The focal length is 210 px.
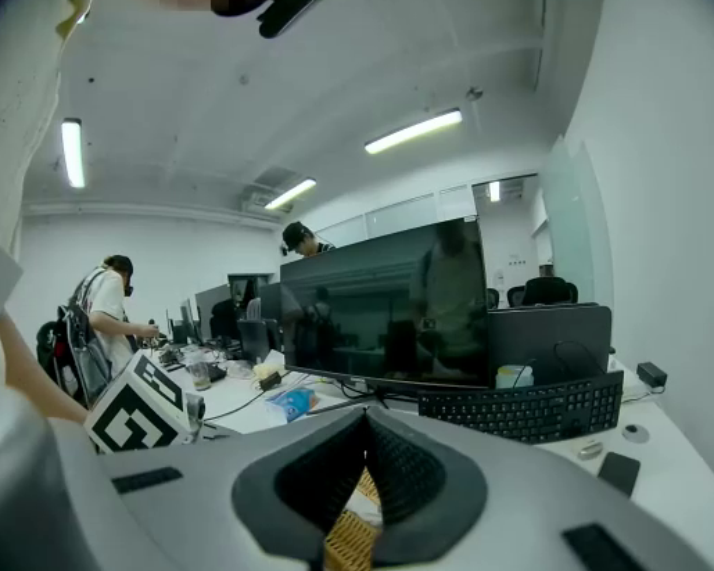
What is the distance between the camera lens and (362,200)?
3.439 m

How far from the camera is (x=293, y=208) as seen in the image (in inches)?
172.38

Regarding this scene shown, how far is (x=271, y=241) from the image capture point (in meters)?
4.916

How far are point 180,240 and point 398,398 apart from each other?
468.0 cm

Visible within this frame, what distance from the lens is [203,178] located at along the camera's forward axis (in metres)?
3.191

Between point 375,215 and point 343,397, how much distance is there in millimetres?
3141

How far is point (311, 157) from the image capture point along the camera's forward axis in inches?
133.45

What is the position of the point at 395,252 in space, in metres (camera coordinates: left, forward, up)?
(-0.089, 0.477, 0.076)

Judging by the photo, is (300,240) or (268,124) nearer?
(300,240)

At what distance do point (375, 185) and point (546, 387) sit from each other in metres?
3.521

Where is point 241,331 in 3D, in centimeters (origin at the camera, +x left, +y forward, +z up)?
(65.1, 108.3, -25.3)

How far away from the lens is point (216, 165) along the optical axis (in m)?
2.964

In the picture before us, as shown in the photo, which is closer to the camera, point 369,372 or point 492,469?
point 492,469

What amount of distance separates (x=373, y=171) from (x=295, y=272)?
3.224 m

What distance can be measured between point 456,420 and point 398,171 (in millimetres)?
3429

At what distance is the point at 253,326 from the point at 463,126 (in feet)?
11.541

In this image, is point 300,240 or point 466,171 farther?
point 466,171

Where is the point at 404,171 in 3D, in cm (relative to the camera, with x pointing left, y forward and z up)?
(-70.7, 299.2, 177.7)

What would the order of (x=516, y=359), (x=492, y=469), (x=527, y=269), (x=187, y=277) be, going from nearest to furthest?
1. (x=492, y=469)
2. (x=516, y=359)
3. (x=527, y=269)
4. (x=187, y=277)

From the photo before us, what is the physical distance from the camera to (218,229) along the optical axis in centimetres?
398.1

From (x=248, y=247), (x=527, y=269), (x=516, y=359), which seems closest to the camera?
(x=516, y=359)

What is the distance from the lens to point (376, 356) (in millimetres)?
481

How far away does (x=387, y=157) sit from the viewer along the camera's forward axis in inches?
121.95
